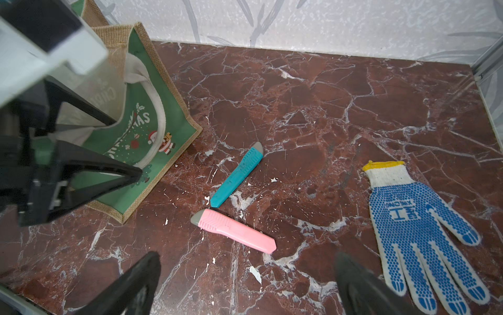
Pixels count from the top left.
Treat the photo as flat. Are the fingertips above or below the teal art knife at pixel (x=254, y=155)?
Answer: below
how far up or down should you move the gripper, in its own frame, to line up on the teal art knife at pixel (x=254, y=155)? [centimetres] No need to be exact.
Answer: 7 cm down
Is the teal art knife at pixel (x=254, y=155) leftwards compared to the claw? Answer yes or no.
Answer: no
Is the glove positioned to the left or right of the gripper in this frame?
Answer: right
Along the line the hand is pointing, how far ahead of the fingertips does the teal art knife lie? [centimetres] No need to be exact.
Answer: 27 cm
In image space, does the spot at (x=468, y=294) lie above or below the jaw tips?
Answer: below
